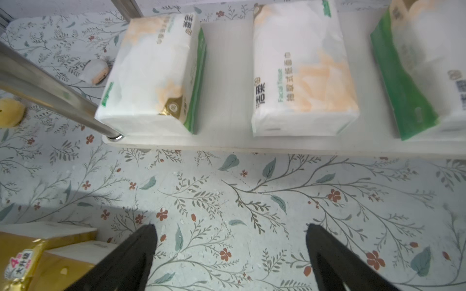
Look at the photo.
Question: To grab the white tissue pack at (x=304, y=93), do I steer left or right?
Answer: right

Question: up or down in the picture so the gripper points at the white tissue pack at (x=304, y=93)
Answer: up

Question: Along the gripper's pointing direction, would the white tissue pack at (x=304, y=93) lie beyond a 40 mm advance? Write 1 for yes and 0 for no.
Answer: 1

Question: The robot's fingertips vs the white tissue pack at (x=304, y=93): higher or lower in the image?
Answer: lower

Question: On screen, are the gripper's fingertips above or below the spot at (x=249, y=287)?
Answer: above

